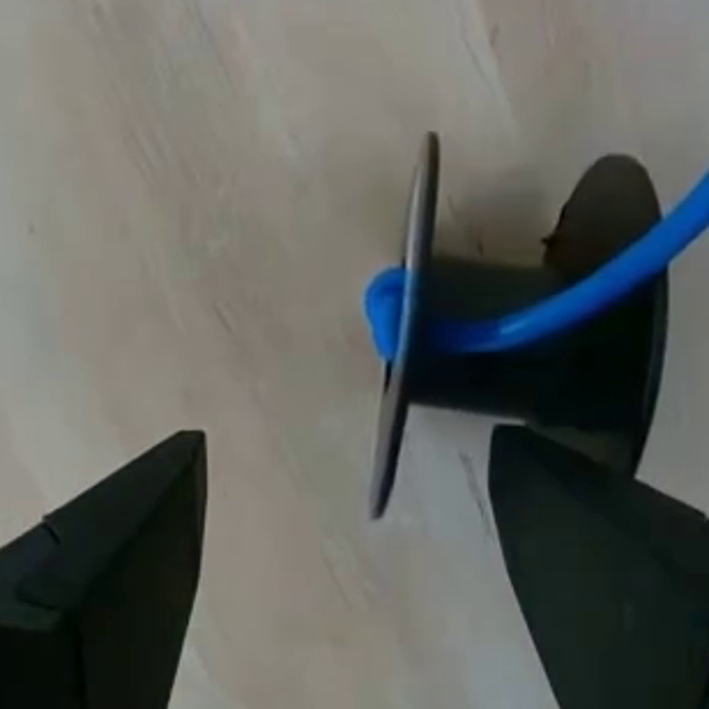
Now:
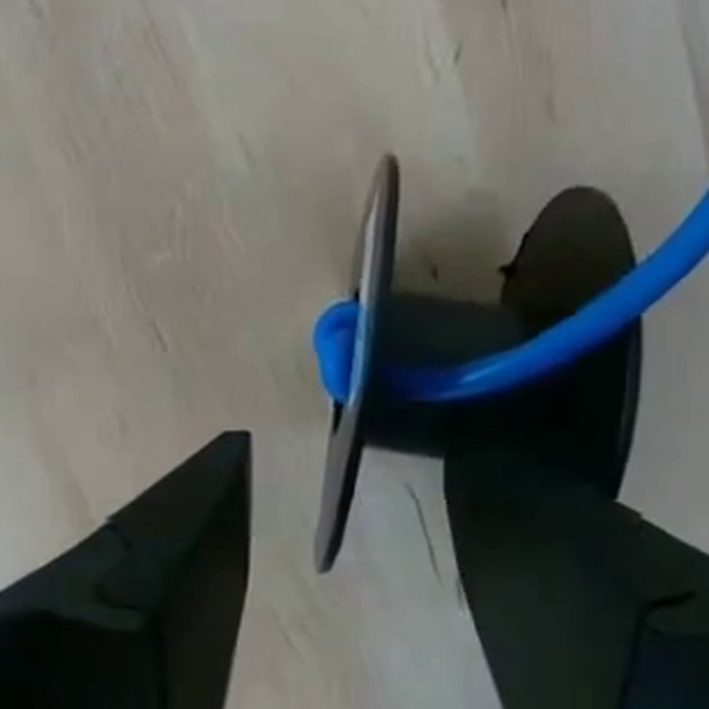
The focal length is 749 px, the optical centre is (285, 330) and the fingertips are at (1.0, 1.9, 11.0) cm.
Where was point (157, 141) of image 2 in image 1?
[214, 134]
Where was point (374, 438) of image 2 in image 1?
[420, 393]
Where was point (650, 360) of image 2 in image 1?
[678, 312]
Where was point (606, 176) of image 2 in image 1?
[637, 146]
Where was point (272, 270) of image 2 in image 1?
[324, 249]
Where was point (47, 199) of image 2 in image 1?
[114, 193]
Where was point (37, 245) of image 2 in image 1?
[107, 235]
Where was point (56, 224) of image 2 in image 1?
[123, 216]
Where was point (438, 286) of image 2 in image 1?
[483, 256]
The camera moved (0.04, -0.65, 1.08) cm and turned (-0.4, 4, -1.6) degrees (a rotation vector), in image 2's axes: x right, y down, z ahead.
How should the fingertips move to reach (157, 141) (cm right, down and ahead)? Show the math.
Match in image 1: (214, 134)
Lens distortion: small
Corrected for the turn = (214, 134) rotated by (0.4, -4, 1.6) degrees = (166, 124)
Parallax in y = 124 - 141 = -17 px
Pixels from centre = 124 - 330 = -206 px
Depth = (focal length * move down - pixels from centre * move ahead) / parallax = (749 * (-0.65) - (-206) * 1.08) / (-17) = (-486.85 - (-222.48)) / (-17) = -264.37 / (-17) = 15.6 cm
Right of the camera = (x - centre x) * depth / focal length = (157 - 285) * 15.6 / 749 = -2.7 cm
Down from the camera = (y - centre y) * depth / focal length = (141 - 330) * 15.6 / 749 = -3.9 cm
From the fingertips = (right, down, depth) - fingertips = (-2.7, -3.9, 15.6) - (1.0, 1.9, 11.0) = (-3.7, -5.8, 4.6) cm
Between the fingers? no
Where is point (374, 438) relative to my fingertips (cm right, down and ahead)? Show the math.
Match in image 1: (420, 393)
Lens distortion: small
Corrected for the turn = (420, 393) rotated by (0.4, -4, 1.6) degrees = (365, 390)
Parallax in y = 390 - 438 = -48 px
Pixels from centre = 390 - 330 = 60 px
Depth = (focal length * move down - pixels from centre * move ahead) / parallax = (749 * (-0.65) - 60 * 1.08) / (-48) = (-486.85 - 64.8) / (-48) = -551.65 / (-48) = 11.5 cm
Right of the camera = (x - centre x) * depth / focal length = (374 - 285) * 11.5 / 749 = 1.4 cm
Down from the camera = (y - centre y) * depth / focal length = (438 - 330) * 11.5 / 749 = 1.7 cm
From the fingertips = (right, down, depth) - fingertips = (1.4, 1.7, 11.5) - (1.0, 1.9, 11.0) = (0.4, -0.2, 0.5) cm
Between the fingers? maybe
